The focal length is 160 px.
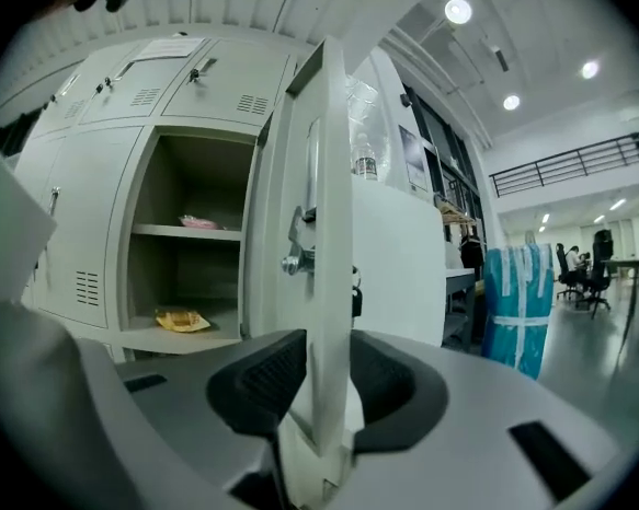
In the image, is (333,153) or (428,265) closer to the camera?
(333,153)

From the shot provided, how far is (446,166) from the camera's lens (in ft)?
7.091

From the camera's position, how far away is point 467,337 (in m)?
0.841

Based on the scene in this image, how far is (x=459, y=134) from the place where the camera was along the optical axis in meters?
2.959

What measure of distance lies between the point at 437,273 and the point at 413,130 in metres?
1.744

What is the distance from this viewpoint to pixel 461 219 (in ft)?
4.801

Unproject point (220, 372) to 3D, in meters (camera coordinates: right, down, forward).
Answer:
(-0.037, 0.044, 0.049)

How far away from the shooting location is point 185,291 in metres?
0.479

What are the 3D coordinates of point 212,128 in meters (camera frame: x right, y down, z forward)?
(-0.225, -0.259, 0.255)

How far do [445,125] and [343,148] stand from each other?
5088 mm

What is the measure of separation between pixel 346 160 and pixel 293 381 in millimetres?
152

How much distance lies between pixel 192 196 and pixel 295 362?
2.105ft

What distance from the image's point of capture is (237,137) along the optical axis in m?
0.282

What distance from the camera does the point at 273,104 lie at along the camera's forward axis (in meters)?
0.315

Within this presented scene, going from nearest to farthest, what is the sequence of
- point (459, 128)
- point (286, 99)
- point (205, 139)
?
point (286, 99) < point (205, 139) < point (459, 128)

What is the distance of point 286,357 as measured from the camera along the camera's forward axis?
83 millimetres

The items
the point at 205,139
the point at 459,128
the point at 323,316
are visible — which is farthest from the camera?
the point at 459,128

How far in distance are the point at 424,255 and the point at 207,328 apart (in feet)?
1.833

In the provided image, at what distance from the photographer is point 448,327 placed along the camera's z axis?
30.40 inches

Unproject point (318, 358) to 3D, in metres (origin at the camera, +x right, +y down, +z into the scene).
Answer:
(-0.001, 0.068, 0.098)

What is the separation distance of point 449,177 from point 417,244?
9.998 feet

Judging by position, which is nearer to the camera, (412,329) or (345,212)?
(345,212)
